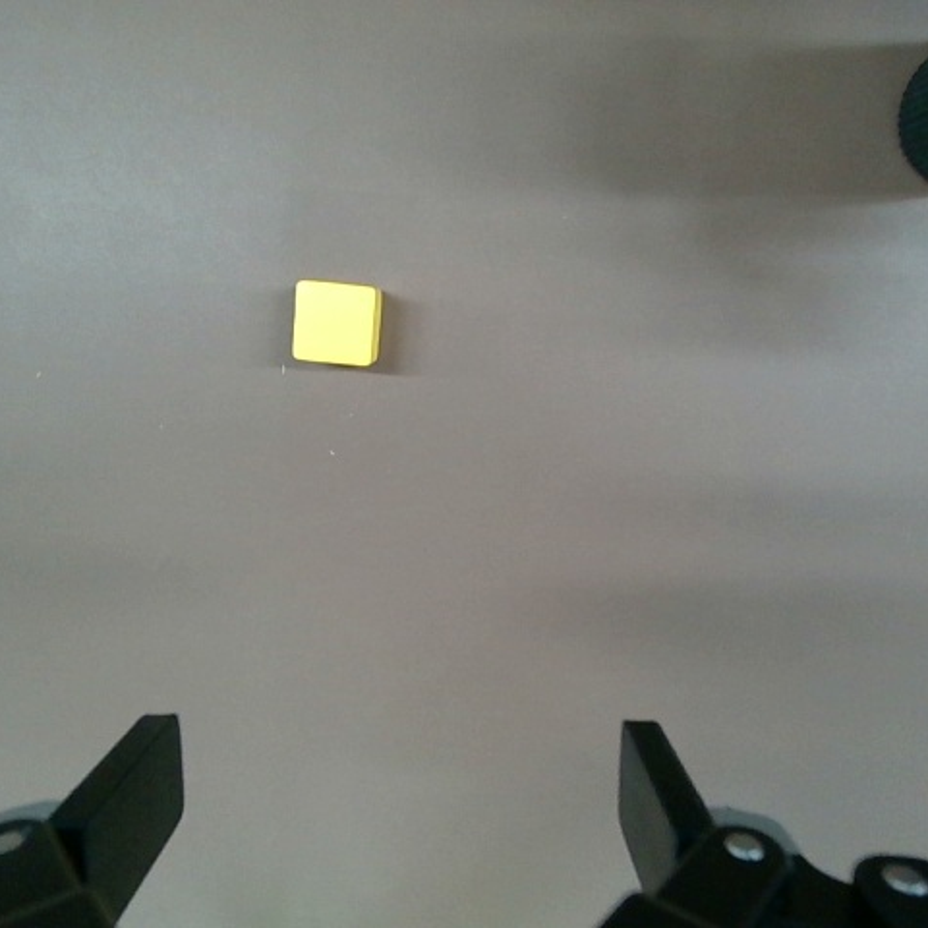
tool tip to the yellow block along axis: 0.317m.
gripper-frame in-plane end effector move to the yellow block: 0.063m left / 0.119m up.
